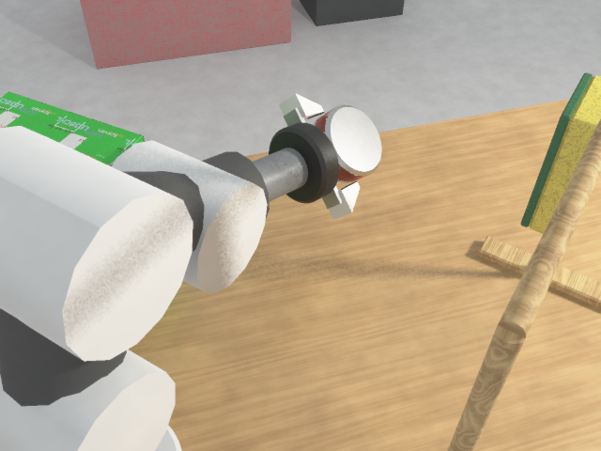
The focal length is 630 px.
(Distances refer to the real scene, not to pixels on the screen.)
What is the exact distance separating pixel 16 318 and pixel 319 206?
496 mm

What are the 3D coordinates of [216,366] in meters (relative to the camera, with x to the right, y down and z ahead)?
(-0.086, 0.144, 0.637)

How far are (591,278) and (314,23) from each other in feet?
6.69

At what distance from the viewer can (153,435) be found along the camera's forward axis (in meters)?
0.45

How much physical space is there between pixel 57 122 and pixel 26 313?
0.31 m

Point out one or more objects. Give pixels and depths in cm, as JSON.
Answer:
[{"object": "can", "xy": [352, 141], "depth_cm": 69.9}, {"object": "sponge", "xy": [564, 151], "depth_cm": 41.5}]

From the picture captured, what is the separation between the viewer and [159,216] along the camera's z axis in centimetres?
34.9

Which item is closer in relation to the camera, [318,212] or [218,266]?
[218,266]

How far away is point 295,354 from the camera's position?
648 mm

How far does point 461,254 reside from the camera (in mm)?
752

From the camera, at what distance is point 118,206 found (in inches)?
12.57

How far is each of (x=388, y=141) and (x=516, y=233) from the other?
0.23 m

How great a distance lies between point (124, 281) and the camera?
34.4cm

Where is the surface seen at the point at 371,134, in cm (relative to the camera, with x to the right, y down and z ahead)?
(8.2, -10.4, 72.1)

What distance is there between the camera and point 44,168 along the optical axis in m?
0.34

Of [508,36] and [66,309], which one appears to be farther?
[508,36]

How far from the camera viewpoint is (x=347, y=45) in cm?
241.3

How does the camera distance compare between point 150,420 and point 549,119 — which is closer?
point 150,420
